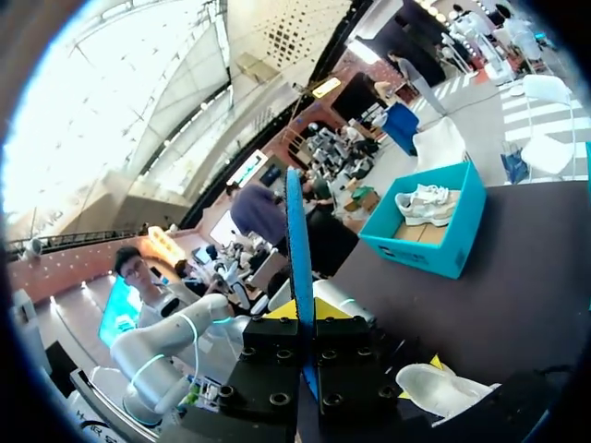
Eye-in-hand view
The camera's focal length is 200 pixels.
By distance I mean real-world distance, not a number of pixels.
(1) Determine the distance from pixel [145, 169] to pixel [204, 359]. Use a full sentence.
Solution: Measured in 3D, the distance from pixel [145, 169] to pixel [204, 359] is 572 centimeters.
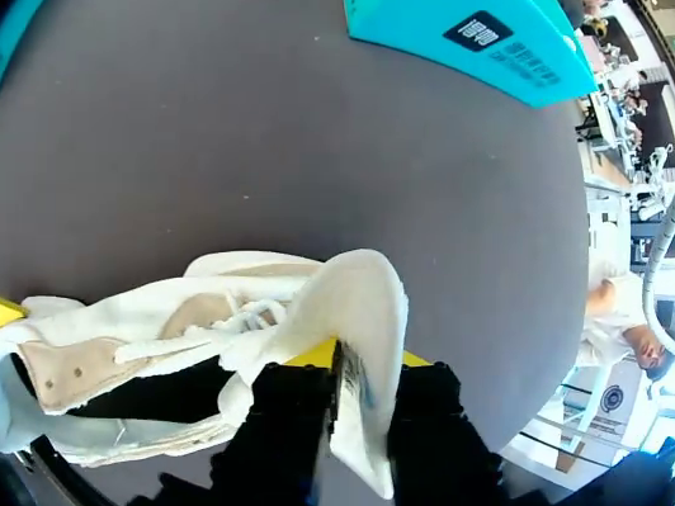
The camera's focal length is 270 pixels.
(2) Determine the distance from the shoe at [151, 392] to pixel [457, 179]. Use a full sentence.
Solution: Measured in 3D, the distance from the shoe at [151, 392] to pixel [457, 179] is 32 centimeters.
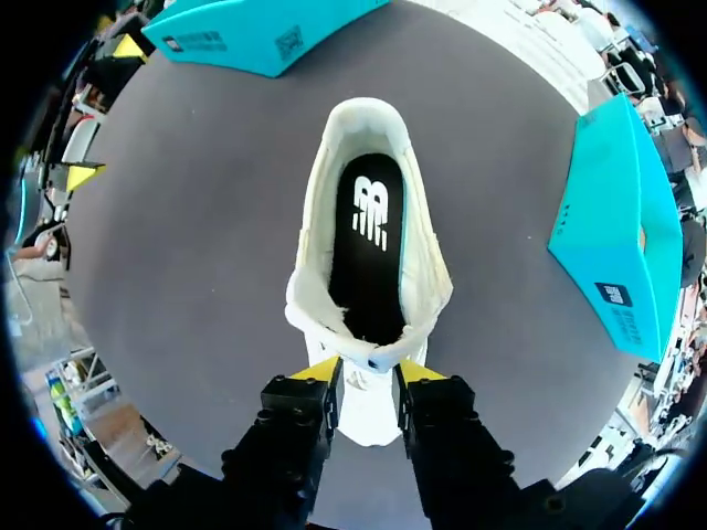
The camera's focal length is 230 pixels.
(3) Determine the distance from pixel [432, 366] to pixel [185, 282]. Use a full sentence.
Solution: Measured in 3D, the distance from pixel [432, 366] to pixel [185, 282] is 31 centimeters.
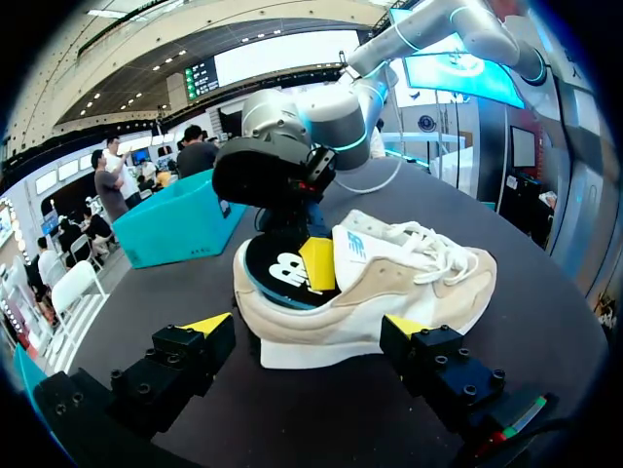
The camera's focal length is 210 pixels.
(4) Determine the distance from pixel [215, 86] to pixel [336, 71]. Use a full sentence.
Solution: Measured in 3D, the distance from pixel [215, 86] to pixel [336, 71] is 416 centimeters.
